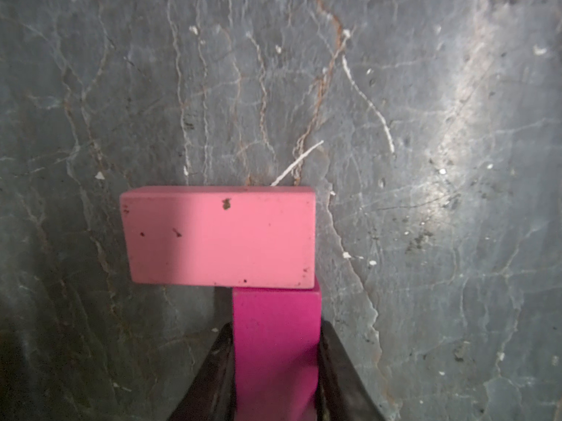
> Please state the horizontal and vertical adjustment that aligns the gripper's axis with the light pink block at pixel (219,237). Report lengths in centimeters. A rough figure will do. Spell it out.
Two centimetres left, five centimetres up
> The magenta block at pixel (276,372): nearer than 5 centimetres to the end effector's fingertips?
Yes
